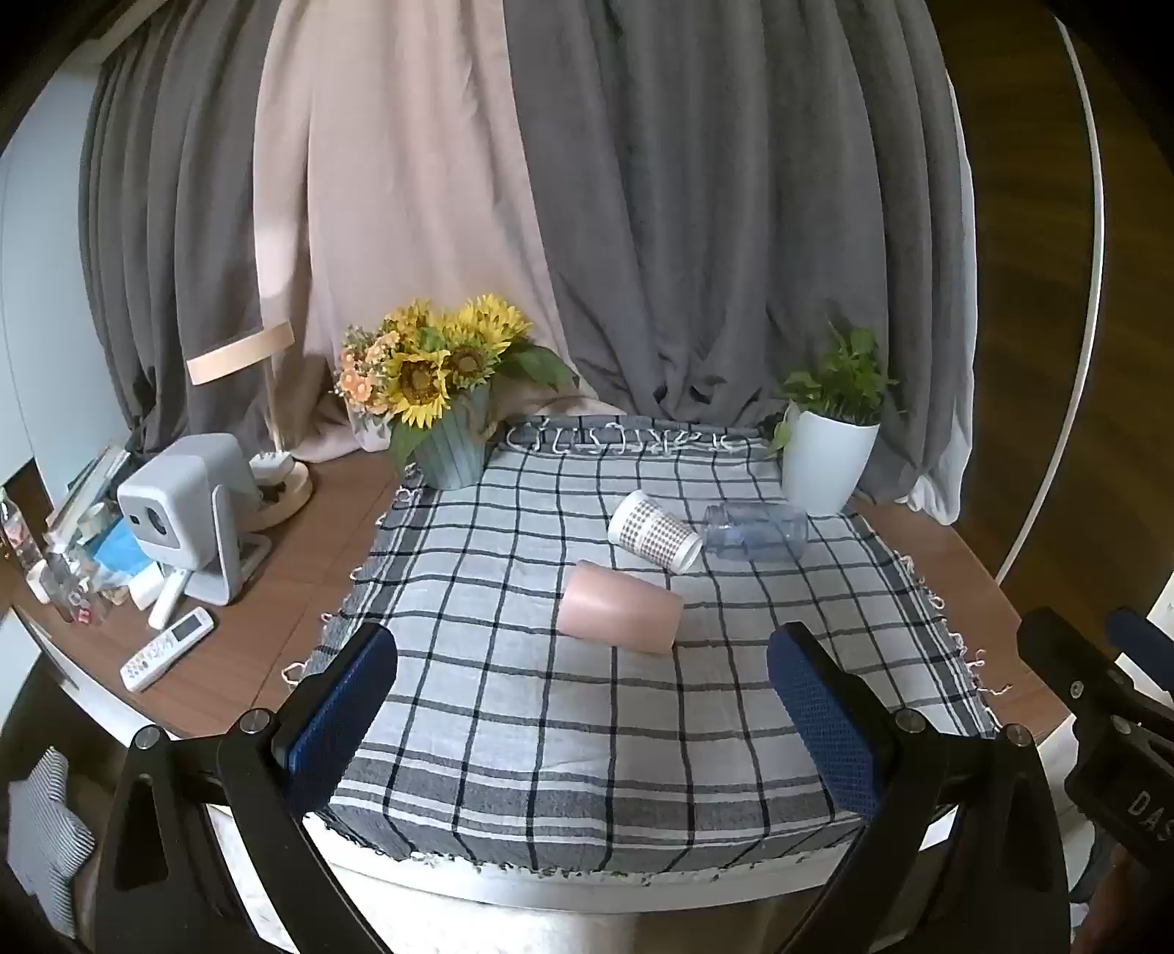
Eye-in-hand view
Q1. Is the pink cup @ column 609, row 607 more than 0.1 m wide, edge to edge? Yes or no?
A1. no

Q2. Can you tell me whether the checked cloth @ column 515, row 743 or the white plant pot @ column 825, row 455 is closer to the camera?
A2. checked cloth

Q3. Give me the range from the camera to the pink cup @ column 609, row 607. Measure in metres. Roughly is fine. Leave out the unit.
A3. 0.39

